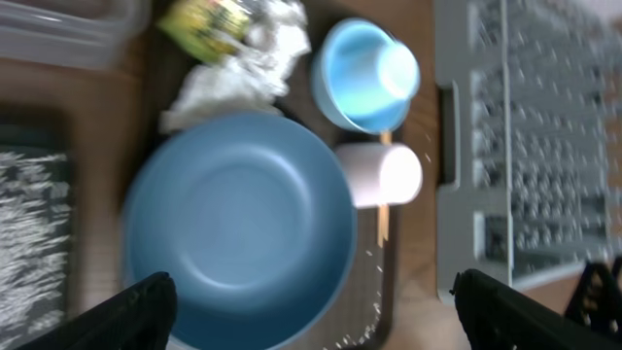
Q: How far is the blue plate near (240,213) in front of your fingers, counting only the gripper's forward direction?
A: 186 millimetres
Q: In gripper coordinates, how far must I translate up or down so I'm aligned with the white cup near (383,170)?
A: 55 millimetres down
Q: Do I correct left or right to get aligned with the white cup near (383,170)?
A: Right
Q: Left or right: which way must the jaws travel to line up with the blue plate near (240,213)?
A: Left
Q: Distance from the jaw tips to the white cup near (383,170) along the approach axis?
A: 200 millimetres
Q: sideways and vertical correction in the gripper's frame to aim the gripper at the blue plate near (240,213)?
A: 69 millimetres to the left, then 94 millimetres down
